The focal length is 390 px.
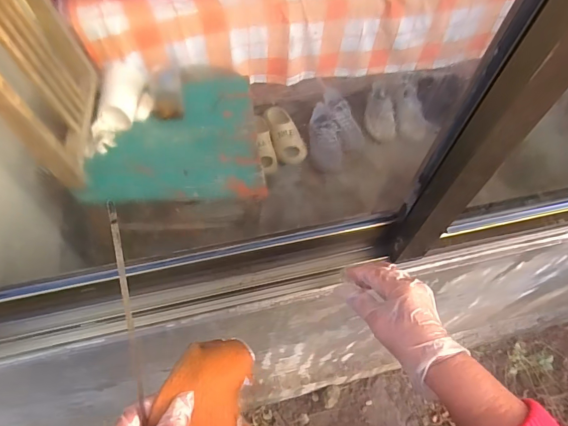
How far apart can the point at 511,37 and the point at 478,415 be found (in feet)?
1.013

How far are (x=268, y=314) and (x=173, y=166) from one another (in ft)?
1.484

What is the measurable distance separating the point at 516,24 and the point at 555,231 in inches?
17.16

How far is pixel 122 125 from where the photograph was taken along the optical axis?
892 millimetres

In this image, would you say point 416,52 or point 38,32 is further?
point 416,52

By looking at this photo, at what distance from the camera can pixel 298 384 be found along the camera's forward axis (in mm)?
1066

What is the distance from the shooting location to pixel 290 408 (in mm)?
1147

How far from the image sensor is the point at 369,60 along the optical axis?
4.758ft

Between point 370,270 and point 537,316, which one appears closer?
point 370,270

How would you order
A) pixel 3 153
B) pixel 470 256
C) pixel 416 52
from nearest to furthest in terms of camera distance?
pixel 470 256 < pixel 3 153 < pixel 416 52

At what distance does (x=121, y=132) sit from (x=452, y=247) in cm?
73.8

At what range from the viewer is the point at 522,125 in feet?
1.126

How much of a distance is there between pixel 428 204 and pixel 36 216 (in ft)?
2.817

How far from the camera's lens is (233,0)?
1164 millimetres

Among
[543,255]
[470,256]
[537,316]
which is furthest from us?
[537,316]

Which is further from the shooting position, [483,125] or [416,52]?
[416,52]

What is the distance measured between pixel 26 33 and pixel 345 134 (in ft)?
3.385

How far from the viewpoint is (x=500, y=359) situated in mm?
1252

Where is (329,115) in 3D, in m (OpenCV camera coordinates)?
(0.166, -0.358, 1.430)

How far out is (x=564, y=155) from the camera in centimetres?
135.3

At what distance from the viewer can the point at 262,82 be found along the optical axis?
1427 millimetres

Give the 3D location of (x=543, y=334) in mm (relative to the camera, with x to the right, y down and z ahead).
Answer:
(827, 387, 1285)

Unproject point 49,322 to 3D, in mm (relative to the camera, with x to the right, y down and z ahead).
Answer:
(-323, 151, 517)
